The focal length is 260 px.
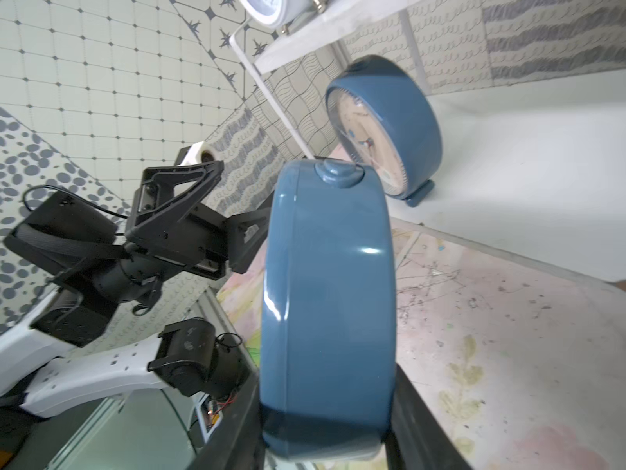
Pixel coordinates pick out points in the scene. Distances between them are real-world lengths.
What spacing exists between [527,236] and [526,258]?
1.7cm

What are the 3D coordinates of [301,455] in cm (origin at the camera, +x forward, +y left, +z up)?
(7.7, 0.3, -5.9)

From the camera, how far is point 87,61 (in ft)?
1.63

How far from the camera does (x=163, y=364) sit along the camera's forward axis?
37.6 cm

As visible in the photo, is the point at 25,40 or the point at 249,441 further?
the point at 25,40

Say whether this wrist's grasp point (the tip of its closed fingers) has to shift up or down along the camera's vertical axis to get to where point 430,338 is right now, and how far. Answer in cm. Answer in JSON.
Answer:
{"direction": "down", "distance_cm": 7.5}

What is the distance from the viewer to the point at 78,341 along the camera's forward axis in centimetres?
30.4

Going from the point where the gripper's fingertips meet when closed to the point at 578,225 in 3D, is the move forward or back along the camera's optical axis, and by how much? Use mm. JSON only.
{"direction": "forward", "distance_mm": 72}

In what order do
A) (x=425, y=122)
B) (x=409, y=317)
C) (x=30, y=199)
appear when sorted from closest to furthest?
1. (x=425, y=122)
2. (x=409, y=317)
3. (x=30, y=199)

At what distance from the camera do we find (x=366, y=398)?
70mm

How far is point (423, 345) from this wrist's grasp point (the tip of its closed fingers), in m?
0.29

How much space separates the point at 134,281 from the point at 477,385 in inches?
14.85

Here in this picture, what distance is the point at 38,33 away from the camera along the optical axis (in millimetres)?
458

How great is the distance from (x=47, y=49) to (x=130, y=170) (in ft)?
0.71

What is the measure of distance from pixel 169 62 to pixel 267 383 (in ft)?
2.26

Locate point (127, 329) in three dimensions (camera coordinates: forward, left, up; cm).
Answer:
(64.9, 44.1, -20.9)

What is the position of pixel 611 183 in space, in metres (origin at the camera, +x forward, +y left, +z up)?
(0.171, -0.204, 0.033)

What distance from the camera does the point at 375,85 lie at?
0.20 metres

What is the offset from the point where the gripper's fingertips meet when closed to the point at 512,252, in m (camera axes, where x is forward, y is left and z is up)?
(0.087, -0.139, 0.037)

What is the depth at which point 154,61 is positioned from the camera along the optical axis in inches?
21.73

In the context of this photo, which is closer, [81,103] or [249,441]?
[249,441]

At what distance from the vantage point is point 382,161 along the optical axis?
260 mm

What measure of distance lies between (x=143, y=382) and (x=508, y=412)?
452 millimetres

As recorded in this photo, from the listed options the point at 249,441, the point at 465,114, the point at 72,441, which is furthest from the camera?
the point at 72,441

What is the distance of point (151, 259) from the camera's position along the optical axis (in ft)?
0.80

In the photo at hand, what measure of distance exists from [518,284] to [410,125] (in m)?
0.25
